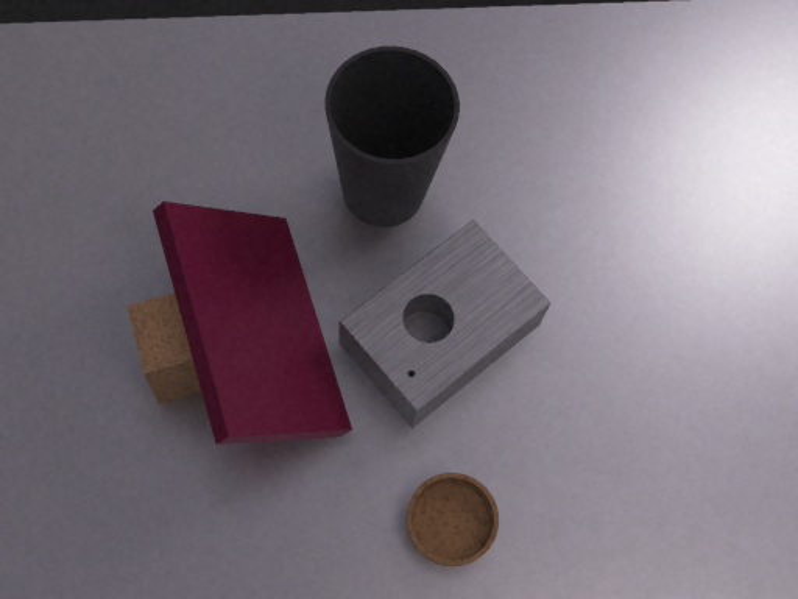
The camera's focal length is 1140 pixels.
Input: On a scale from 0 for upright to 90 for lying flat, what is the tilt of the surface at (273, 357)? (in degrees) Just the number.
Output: 47
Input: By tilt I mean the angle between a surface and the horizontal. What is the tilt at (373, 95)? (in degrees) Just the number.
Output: 84
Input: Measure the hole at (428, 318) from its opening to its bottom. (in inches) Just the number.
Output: 1.2
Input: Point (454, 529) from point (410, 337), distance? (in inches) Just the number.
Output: 4.6
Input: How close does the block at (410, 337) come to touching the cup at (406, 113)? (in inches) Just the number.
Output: 1.3
